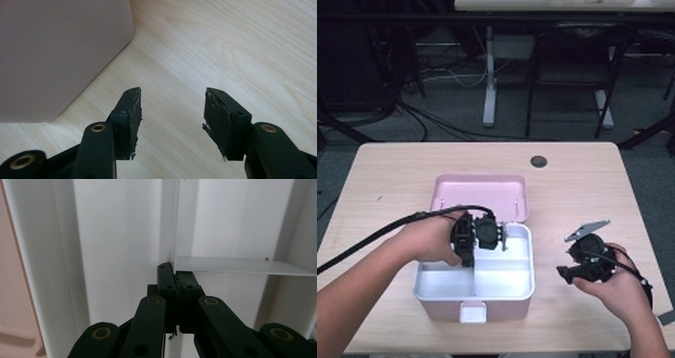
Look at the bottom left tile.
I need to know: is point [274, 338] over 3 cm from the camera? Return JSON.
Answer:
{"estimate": true}
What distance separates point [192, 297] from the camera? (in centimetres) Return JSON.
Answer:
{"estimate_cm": 7.6}
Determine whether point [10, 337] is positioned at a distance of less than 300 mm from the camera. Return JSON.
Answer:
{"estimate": true}
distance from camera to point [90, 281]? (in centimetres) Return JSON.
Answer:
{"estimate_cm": 14.4}
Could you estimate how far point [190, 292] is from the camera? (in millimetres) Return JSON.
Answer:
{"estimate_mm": 76}
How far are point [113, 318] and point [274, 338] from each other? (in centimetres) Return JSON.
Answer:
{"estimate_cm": 14.2}
